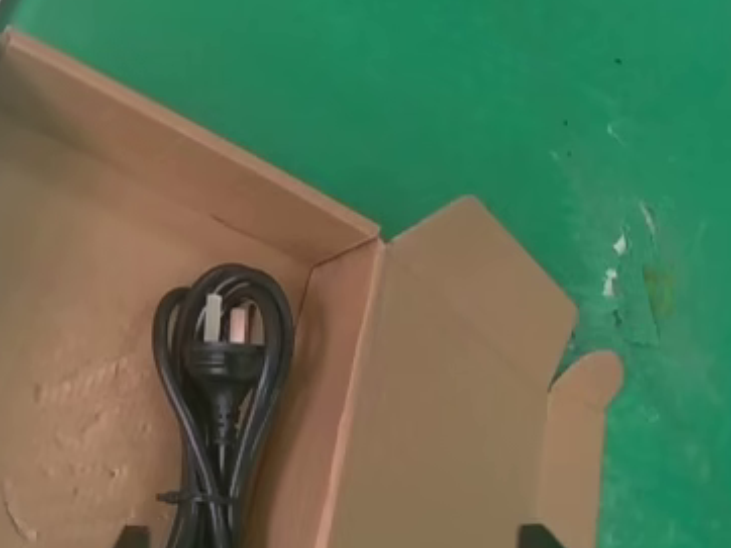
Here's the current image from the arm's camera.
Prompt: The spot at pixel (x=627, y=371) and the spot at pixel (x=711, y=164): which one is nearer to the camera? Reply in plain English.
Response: Comparing the spot at pixel (x=627, y=371) and the spot at pixel (x=711, y=164), the smaller distance from the camera belongs to the spot at pixel (x=627, y=371).

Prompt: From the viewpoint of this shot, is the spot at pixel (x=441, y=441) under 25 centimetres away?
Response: no

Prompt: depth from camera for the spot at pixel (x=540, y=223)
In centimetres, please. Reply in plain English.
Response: The spot at pixel (x=540, y=223) has a depth from the camera of 51.6 centimetres.

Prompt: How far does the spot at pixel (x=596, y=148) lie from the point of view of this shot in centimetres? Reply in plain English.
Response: Measured from the camera, the spot at pixel (x=596, y=148) is 57.6 centimetres away.

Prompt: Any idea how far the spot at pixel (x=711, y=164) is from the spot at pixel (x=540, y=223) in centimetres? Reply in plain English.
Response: Taking depth into account, the spot at pixel (x=711, y=164) and the spot at pixel (x=540, y=223) are 23.7 centimetres apart.

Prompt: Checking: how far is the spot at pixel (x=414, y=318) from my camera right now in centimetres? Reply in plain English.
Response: In camera coordinates, the spot at pixel (x=414, y=318) has a depth of 37.1 centimetres.

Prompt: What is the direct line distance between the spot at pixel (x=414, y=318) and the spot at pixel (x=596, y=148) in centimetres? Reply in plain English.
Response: A string stretched from the spot at pixel (x=414, y=318) to the spot at pixel (x=596, y=148) would measure 27.2 centimetres.

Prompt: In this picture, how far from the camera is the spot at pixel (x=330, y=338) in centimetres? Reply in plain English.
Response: The spot at pixel (x=330, y=338) has a depth from the camera of 35.5 centimetres.

